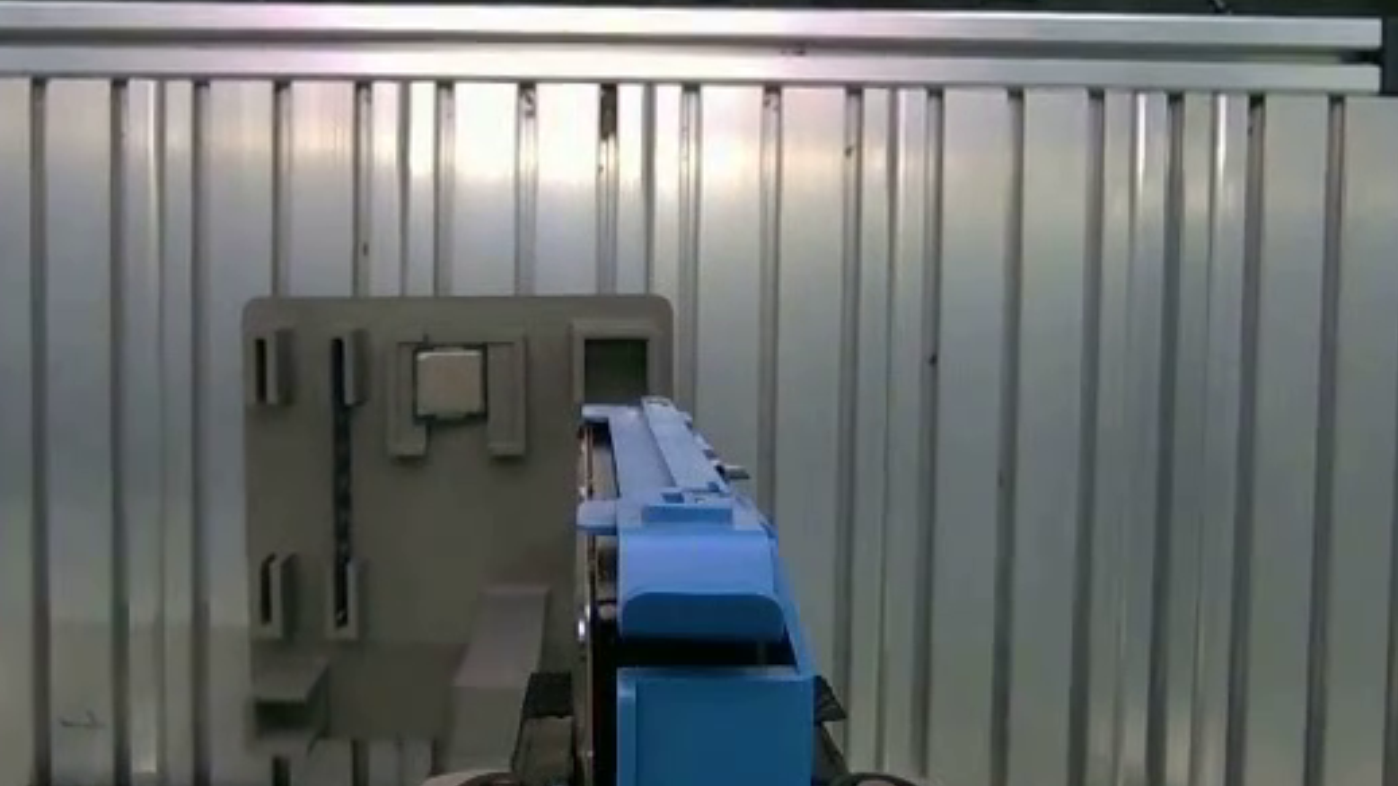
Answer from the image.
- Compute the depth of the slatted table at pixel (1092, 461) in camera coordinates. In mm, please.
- 529 millimetres
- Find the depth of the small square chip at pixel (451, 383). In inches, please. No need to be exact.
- 20 inches
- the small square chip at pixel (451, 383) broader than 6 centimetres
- No
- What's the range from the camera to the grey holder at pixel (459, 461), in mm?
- 517 millimetres
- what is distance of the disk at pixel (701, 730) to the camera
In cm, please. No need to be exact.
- 11 centimetres
